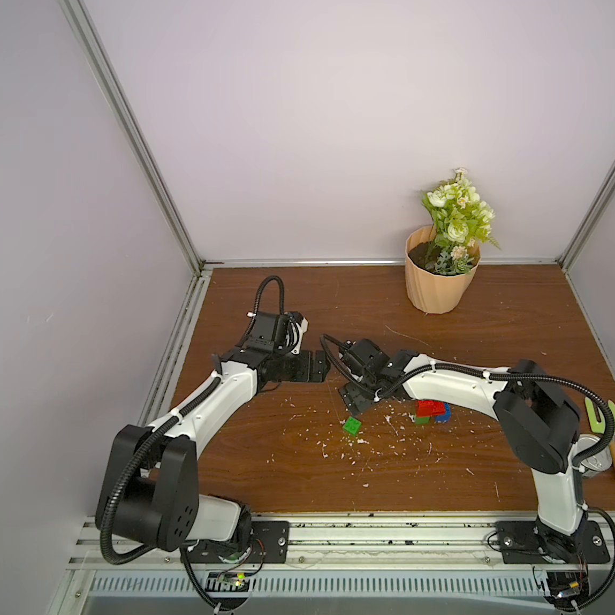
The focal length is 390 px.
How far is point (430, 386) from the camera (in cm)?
60.8
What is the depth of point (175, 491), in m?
0.425
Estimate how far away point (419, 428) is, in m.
0.896
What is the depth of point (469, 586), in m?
0.709
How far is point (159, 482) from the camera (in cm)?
42.9
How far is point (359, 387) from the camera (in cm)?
69.9
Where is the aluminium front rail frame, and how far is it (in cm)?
(367, 545), 76.2 cm
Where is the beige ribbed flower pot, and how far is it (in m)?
(431, 293), 1.003 m
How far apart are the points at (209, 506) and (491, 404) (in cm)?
42.7
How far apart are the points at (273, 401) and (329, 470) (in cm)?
21.7
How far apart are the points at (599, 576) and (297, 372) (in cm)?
67.8
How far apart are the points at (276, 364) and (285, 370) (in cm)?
6.7
